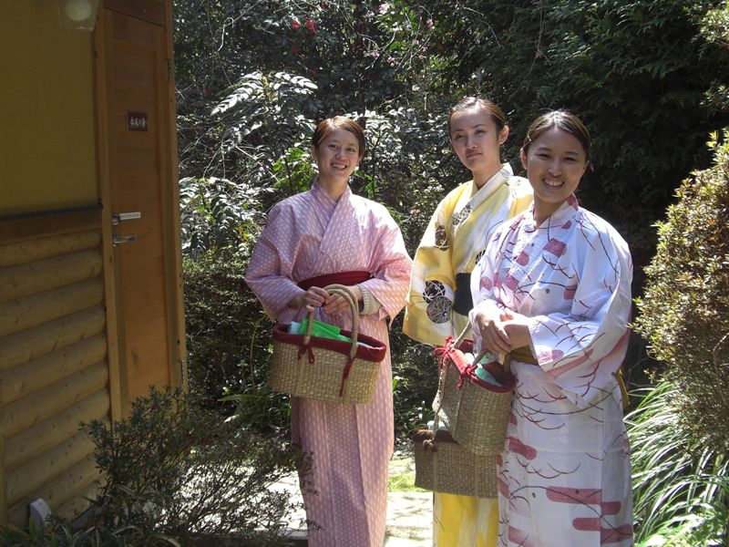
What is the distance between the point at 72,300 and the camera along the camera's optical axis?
3.43 m

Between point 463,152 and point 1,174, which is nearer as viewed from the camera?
point 1,174

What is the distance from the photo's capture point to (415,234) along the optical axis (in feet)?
21.7

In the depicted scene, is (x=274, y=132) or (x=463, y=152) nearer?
(x=463, y=152)

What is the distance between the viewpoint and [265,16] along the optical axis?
8.61 metres

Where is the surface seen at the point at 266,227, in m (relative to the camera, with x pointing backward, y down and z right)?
(-3.97, -0.21, -0.44)

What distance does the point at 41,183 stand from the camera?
320 centimetres

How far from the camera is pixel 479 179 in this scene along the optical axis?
12.2 feet

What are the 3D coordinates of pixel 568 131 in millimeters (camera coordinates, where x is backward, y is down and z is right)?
(-2844, -454, 652)

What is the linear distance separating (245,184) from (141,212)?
7.65ft

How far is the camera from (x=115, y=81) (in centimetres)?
401

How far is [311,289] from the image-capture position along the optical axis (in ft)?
12.1

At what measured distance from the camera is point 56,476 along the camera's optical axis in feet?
10.8

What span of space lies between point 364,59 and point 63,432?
6363 millimetres

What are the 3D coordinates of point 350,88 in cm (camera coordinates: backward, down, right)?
(-910, -189, -14)

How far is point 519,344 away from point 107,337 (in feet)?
6.11

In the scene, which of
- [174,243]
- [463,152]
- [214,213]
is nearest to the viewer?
[463,152]

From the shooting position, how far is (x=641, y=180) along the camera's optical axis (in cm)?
593

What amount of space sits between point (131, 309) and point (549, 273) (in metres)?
2.15

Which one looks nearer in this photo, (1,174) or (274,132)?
(1,174)

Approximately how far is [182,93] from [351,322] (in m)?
5.78

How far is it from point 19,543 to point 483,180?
2208 mm

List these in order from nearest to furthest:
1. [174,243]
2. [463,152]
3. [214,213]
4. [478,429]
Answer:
[478,429] < [463,152] < [174,243] < [214,213]
